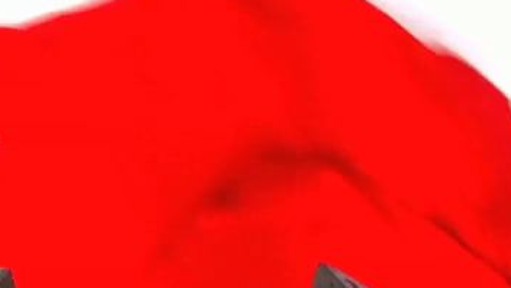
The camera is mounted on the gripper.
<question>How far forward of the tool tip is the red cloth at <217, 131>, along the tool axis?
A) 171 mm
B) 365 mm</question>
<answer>A</answer>
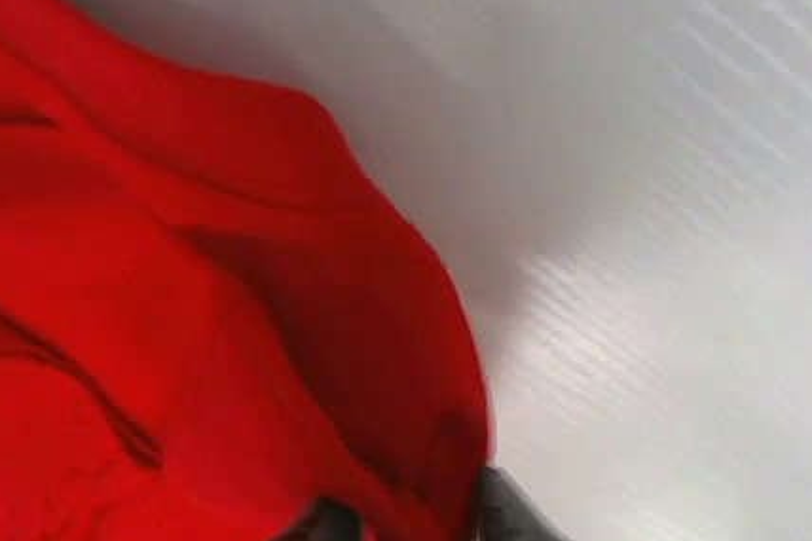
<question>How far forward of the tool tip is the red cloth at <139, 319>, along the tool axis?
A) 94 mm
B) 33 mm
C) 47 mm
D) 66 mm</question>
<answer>B</answer>
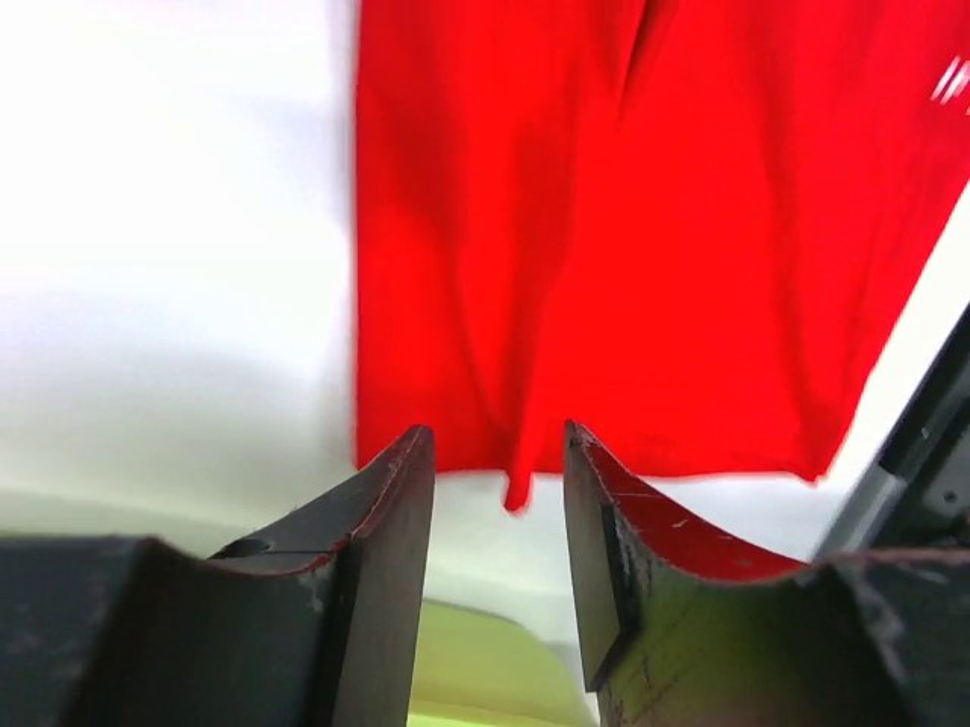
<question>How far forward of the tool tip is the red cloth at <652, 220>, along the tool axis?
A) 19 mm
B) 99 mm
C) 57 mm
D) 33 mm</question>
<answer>B</answer>
